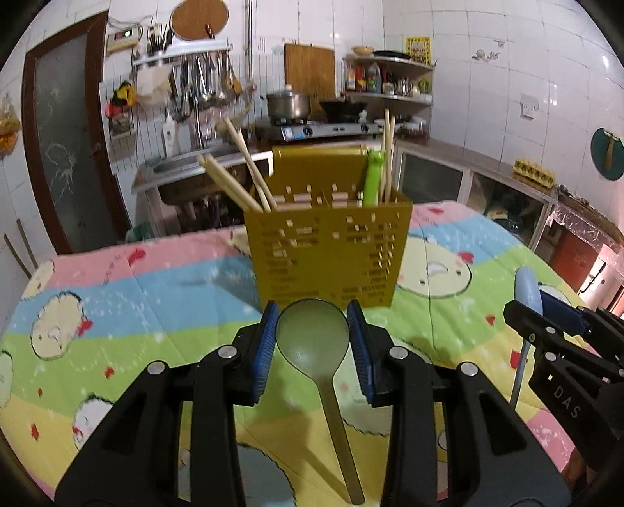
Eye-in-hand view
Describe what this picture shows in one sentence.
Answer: Black gripper jaws are around a green spoon above a table with a colourful cartoon-print cloth and a yellow basket, with a tiled kitchen behind.
depth of the olive-green spoon at pixel (312, 343)
Answer: About 10.9 cm.
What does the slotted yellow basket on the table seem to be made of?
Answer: Plastic
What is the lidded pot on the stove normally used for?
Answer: It is normally used for cooking food such as soups or stews.
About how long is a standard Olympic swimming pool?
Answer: 50 metres
What's the range from the camera to the yellow slotted utensil holder at pixel (332, 250)?
Answer: Around 22.1 cm.
